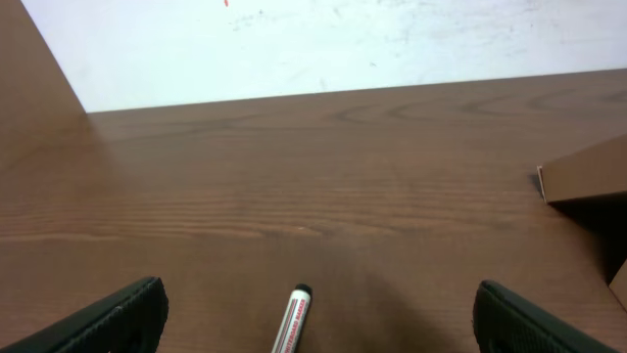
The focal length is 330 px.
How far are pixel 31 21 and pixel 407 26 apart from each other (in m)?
0.642

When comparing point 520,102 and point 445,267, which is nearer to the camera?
point 445,267

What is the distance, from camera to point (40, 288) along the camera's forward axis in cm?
31.9

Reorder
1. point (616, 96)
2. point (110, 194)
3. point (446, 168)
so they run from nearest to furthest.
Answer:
point (446, 168) → point (110, 194) → point (616, 96)

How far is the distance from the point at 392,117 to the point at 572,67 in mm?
321

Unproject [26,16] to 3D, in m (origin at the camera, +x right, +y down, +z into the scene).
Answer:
(-0.491, -0.272, 0.571)

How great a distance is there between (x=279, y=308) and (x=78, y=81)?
63.2 cm

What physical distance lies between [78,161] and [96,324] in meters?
0.558

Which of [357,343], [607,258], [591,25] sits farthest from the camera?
[591,25]

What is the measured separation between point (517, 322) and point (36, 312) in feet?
1.247

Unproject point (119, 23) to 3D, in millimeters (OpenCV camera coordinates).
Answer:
(-330, -261, 566)

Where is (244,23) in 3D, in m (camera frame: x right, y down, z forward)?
(-0.113, -0.251, 0.545)

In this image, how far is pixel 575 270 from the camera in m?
0.260

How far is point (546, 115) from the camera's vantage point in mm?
451

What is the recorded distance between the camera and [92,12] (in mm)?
561

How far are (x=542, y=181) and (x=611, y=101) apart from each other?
0.248 meters

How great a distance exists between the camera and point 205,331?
261 mm

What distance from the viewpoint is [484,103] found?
0.497 metres

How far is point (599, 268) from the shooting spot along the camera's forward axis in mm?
259

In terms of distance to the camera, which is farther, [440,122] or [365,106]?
[365,106]

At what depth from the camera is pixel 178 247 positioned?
1.118 ft

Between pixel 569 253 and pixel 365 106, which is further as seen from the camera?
pixel 365 106

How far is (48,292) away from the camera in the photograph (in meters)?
0.314
